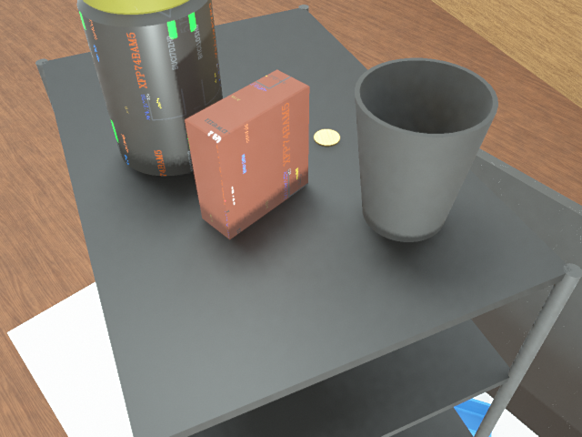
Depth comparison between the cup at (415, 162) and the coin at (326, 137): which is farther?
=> the coin
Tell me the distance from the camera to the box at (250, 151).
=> 34.1 cm
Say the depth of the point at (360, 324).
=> 32.6 cm
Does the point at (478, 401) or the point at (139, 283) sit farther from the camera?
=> the point at (478, 401)
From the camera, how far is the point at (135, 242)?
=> 37.3 cm
